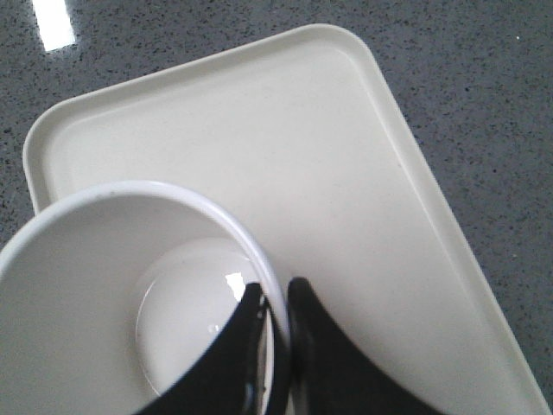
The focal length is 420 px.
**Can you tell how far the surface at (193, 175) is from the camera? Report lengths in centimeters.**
26.0 cm

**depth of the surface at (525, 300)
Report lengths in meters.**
0.246 m

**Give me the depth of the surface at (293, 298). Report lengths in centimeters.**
10.0 cm

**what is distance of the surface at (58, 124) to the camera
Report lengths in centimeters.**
26.0 cm

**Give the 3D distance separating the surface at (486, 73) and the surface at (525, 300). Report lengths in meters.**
0.148 m

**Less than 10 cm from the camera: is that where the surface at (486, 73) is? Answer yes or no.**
No

